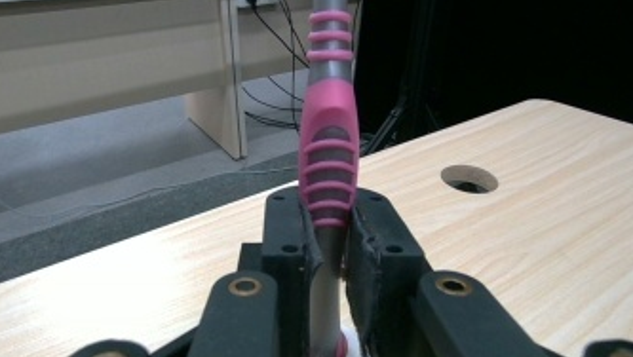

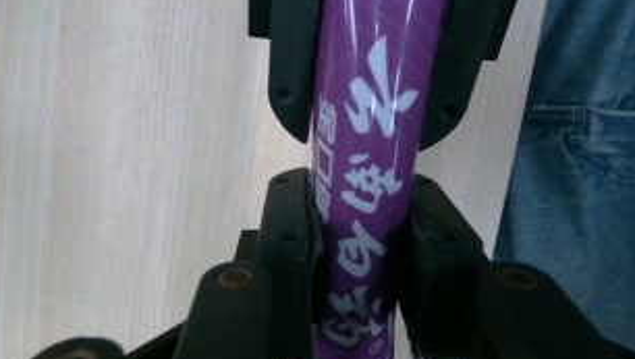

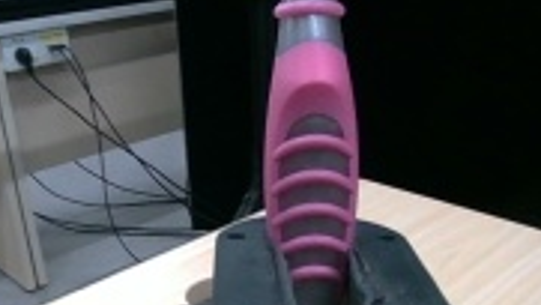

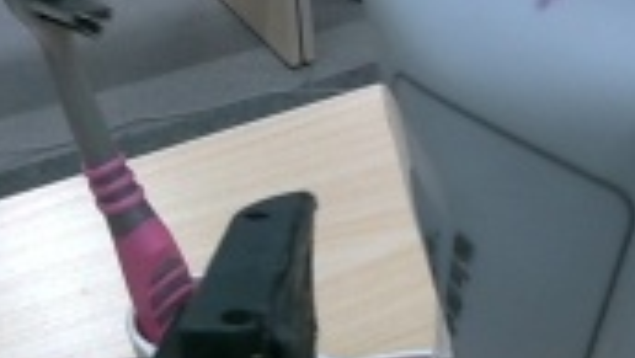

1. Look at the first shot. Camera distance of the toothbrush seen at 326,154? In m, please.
0.094 m
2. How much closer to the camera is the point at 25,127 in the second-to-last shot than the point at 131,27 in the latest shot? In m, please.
0.401 m
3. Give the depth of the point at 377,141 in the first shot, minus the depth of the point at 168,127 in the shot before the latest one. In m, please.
-0.384 m
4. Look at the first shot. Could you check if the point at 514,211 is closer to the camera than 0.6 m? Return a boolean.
true
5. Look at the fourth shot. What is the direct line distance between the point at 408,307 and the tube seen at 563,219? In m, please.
0.241 m
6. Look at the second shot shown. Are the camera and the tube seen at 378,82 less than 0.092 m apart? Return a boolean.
true
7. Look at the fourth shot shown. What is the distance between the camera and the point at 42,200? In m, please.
0.358 m
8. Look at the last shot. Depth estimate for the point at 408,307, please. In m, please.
0.286 m
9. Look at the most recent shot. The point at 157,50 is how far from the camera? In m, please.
1.861 m
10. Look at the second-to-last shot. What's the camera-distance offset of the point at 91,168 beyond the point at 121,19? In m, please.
0.508 m
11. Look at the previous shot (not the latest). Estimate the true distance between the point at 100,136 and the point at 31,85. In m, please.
0.224 m
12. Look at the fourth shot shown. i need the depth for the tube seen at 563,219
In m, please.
0.049 m
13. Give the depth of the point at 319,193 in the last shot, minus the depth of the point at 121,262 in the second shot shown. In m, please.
0.157 m
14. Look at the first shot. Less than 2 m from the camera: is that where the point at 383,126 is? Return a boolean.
true
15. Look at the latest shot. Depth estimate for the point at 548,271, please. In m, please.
0.051 m
